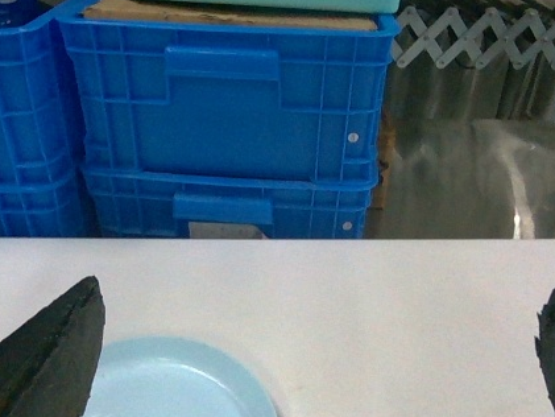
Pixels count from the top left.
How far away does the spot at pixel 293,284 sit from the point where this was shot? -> 49.4 cm
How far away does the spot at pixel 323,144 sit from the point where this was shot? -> 53.0 cm
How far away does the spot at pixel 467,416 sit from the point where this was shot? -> 38.0 cm
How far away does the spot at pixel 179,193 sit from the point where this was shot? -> 55.5 cm
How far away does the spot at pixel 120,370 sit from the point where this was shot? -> 39.4 cm
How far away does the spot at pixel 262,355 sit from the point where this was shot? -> 41.6 cm
